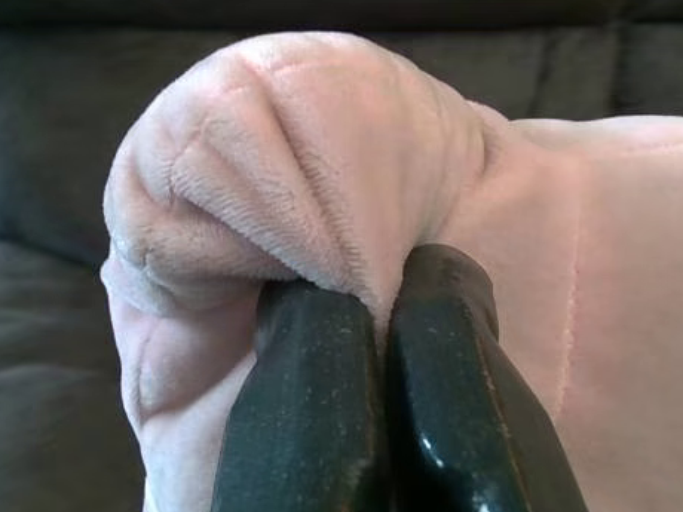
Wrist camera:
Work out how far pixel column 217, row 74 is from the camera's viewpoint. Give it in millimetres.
80 mm

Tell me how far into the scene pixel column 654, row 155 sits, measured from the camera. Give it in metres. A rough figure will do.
0.13 m

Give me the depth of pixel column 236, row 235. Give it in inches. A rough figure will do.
3 in

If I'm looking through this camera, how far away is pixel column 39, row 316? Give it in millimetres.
473 mm

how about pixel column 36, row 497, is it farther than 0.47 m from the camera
no

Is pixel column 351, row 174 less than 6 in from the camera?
yes

